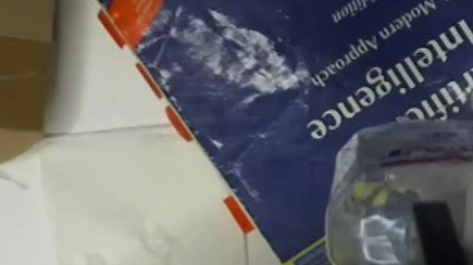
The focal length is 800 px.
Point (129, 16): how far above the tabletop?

4.4 cm

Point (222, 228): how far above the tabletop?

0.0 cm

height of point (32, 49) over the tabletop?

3.8 cm

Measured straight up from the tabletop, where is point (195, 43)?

4.4 cm

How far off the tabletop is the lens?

50.5 cm

